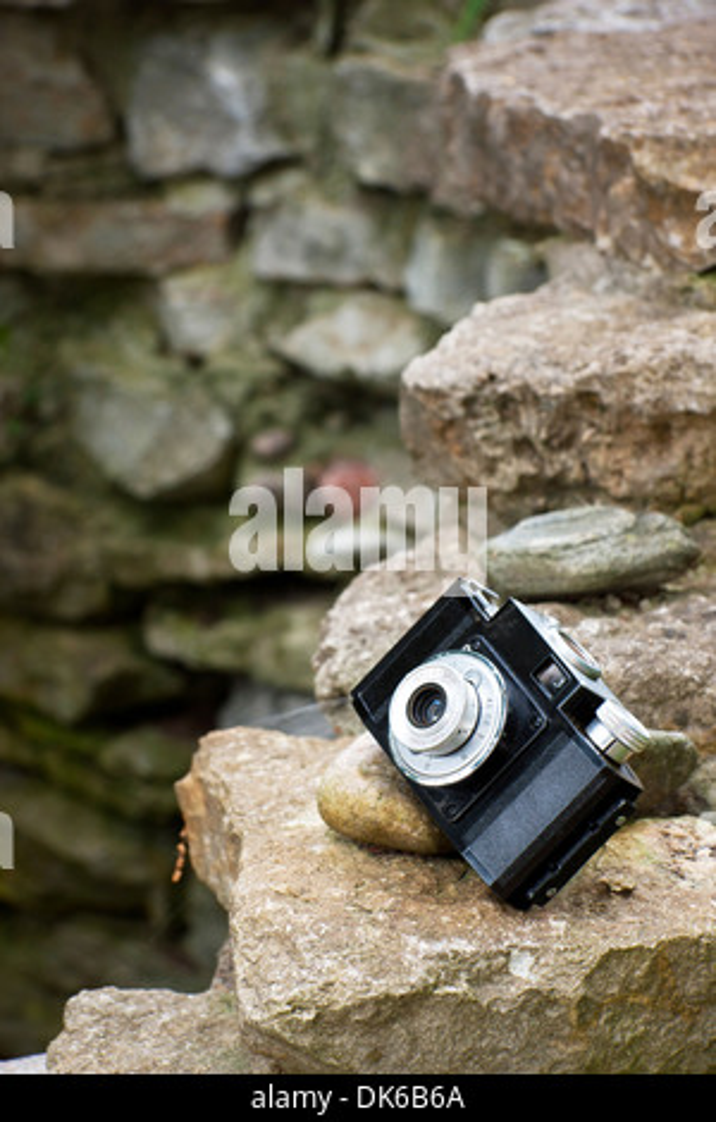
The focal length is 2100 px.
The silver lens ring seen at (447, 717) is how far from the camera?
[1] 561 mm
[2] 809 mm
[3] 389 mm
[2]
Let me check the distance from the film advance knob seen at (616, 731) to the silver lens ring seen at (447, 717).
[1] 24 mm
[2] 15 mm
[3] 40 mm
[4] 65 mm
[4]
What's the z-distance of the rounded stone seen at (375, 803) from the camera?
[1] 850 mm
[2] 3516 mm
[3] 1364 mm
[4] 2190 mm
[1]
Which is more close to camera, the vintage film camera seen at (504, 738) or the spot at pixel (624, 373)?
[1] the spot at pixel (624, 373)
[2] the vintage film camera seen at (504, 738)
[2]
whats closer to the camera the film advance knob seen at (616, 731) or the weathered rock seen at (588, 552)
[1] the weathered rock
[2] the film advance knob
[2]
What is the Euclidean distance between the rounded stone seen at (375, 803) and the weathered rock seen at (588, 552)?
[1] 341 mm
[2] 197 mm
[2]
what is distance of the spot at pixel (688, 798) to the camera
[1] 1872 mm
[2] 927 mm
[2]
